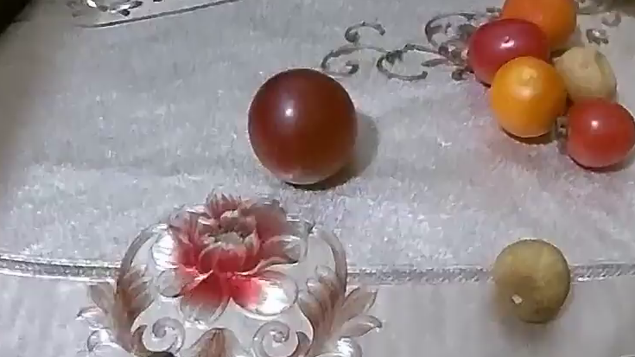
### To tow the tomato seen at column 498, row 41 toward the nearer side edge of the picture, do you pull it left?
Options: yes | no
no

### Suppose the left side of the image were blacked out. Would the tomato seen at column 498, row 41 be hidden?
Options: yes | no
no

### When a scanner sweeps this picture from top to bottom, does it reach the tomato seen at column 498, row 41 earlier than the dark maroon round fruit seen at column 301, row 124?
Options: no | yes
yes

